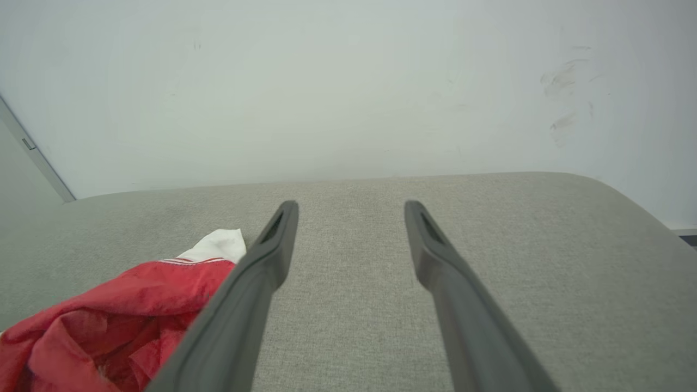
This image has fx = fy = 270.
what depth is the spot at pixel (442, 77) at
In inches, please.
Maybe 20.9 in.
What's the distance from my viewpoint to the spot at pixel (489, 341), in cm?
I'd say 5.8 cm.
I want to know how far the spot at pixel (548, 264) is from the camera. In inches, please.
Roughly 10.4 in from the viewpoint.
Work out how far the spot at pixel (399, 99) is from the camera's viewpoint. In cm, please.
56.4 cm from the camera.
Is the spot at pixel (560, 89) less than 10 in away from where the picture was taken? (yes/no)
No
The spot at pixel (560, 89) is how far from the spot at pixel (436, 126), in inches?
Around 9.7 in, point to point.
